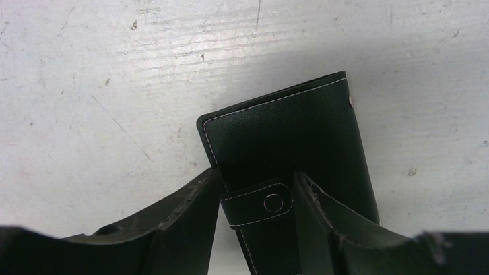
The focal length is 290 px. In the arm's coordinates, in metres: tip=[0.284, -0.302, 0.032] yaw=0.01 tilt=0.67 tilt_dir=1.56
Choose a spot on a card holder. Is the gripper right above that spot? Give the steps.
Card holder: pixel (285, 139)
Going straight down, the gripper lands at: (255, 175)
Offset right in the picture: about 0.015 m
Offset up in the picture: about 0.019 m
Picture right, in the arm's axes = (cos(yaw), sin(yaw)) = (cos(0.01), sin(0.01)) = (1.000, 0.010)
Picture up, in the arm's axes = (-sin(yaw), cos(yaw)) = (-0.010, 1.000)
Move = offset right * picture right + offset up * picture up = 0.015 * (1.000, 0.010) + 0.019 * (-0.010, 1.000) = (0.015, 0.019) m
Goal = tip + move = (0.284, -0.302) + (0.015, 0.019) = (0.299, -0.283) m
Length of the move = sqrt(0.015^2 + 0.019^2) = 0.024 m
Lined up (within 0.02 m)? 0.024 >= 0.02, so no
